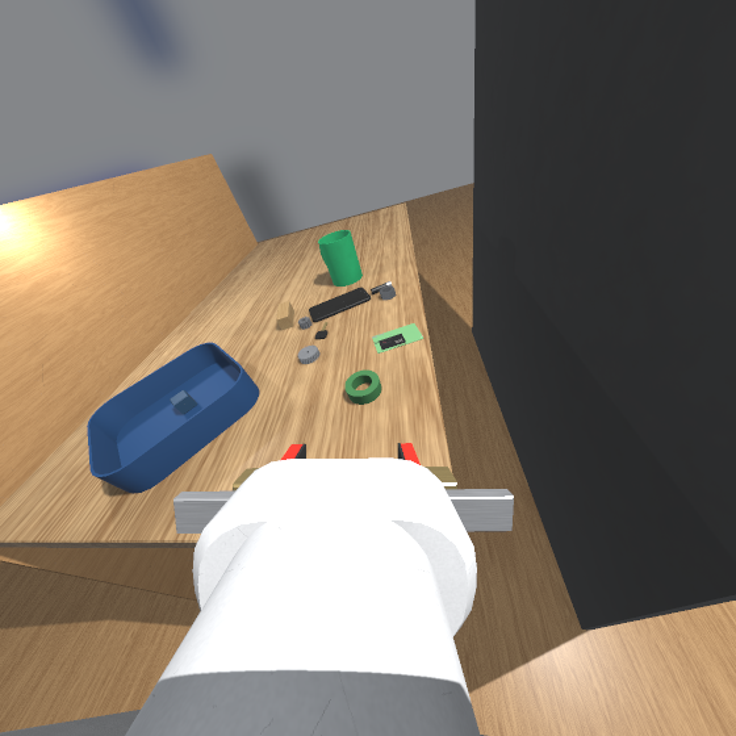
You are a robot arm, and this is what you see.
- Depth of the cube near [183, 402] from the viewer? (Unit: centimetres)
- Close to 47.9 centimetres.
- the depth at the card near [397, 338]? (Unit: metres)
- 0.494 metres.
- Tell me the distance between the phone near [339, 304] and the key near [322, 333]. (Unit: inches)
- About 4.1 inches, straight-line.
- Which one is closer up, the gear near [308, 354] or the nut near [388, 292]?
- Pretty sure it's the gear.
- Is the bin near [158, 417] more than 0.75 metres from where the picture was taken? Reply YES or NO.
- NO
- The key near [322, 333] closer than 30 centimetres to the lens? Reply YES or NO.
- NO
